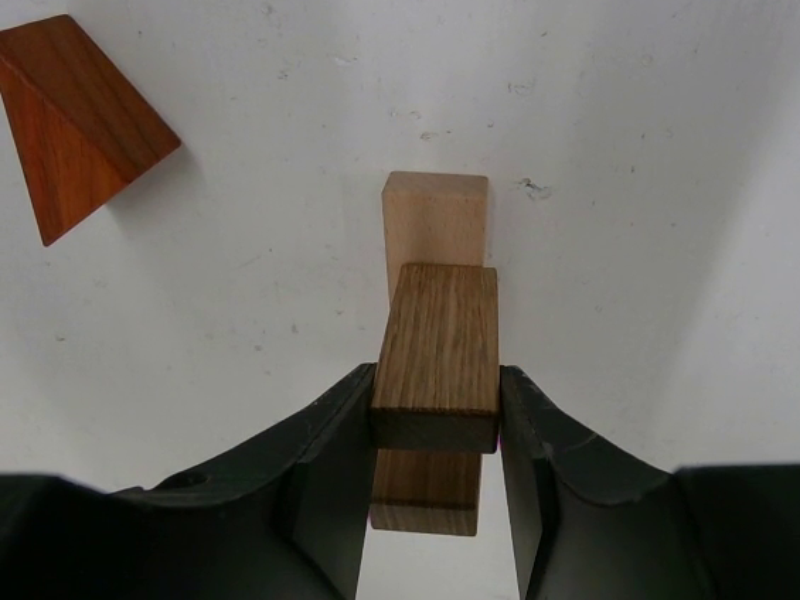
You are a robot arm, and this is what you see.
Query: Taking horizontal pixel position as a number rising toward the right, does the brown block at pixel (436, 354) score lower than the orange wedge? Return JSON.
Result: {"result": "no"}
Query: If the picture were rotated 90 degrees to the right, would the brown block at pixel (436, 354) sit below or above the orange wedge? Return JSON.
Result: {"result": "below"}
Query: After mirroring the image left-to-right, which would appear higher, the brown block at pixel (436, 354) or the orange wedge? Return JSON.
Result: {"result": "the orange wedge"}
